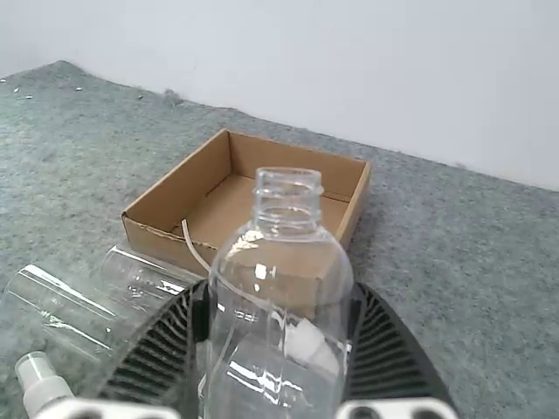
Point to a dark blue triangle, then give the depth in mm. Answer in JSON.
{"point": null, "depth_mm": null}
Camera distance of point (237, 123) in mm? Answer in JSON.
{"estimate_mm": 520}
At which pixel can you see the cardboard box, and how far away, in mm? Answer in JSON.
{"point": [185, 185], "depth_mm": 353}
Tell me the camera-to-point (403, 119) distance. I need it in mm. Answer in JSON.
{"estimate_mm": 454}
